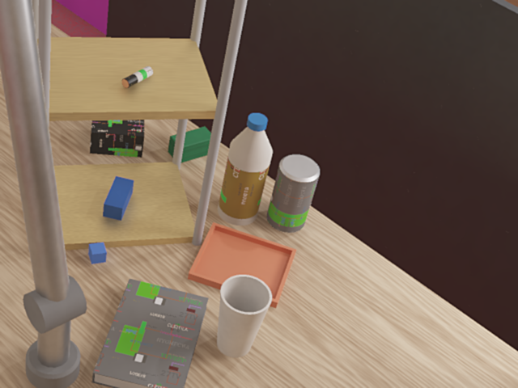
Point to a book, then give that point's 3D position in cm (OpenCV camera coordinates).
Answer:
(150, 338), at (-15.0, 20.0, 120.1)

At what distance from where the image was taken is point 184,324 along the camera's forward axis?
4.034 ft

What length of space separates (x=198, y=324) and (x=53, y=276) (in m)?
0.275

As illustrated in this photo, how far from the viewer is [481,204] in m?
1.612

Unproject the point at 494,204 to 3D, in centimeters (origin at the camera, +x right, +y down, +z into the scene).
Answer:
(43.3, 1.9, 159.5)

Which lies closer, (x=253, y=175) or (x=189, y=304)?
(x=189, y=304)

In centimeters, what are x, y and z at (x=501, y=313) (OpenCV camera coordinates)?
(47.4, 23.3, 169.3)

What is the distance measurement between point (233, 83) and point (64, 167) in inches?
22.85

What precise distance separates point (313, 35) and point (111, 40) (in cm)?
53.4

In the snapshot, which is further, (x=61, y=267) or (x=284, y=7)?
(x=284, y=7)

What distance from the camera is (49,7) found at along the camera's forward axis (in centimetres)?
103.1

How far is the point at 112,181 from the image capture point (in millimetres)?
1437

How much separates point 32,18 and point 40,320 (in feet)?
1.214

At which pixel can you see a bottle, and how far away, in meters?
(245, 173), 1.357 meters

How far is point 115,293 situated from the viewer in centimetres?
127.9

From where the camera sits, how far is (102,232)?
134.7 centimetres

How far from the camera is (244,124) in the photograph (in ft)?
6.396

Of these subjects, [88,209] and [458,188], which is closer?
[88,209]

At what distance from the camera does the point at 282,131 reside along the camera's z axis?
6.159ft
